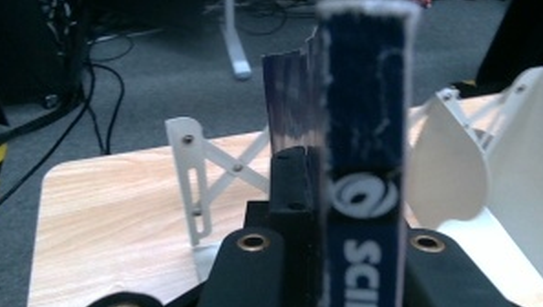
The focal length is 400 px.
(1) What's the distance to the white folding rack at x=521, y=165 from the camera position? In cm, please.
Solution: Estimated at 39.8 centimeters.
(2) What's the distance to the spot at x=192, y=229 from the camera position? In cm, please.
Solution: Estimated at 37.4 centimeters.
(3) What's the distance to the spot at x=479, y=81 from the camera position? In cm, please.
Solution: Estimated at 156.4 centimeters.
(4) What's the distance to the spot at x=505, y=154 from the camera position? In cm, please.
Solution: Estimated at 41.5 centimeters.
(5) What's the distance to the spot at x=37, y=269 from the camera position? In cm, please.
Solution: Estimated at 37.7 centimeters.
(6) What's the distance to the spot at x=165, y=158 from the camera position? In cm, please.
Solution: Estimated at 48.3 centimeters.
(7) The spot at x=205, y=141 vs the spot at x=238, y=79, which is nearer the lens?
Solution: Going with the spot at x=205, y=141.
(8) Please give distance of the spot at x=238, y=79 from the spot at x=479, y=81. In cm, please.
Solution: Best guess: 97.1 centimeters.
